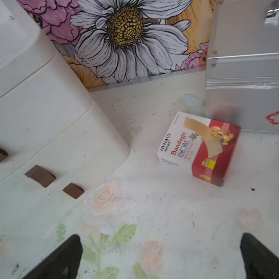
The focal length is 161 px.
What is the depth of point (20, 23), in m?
0.161
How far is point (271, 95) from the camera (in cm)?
25.1
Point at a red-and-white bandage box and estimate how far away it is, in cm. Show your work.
Pixel: (203, 147)
Opposite edges: (165, 134), (231, 157)
Size in pixels = sqrt((231 - 165)^2 + (157 - 134)^2) = 70 px
Actual size: about 12.9 cm
Depth = focal length * actual size / size in pixels = 161 * 12.9 / 70 = 29.7 cm
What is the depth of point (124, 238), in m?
0.296
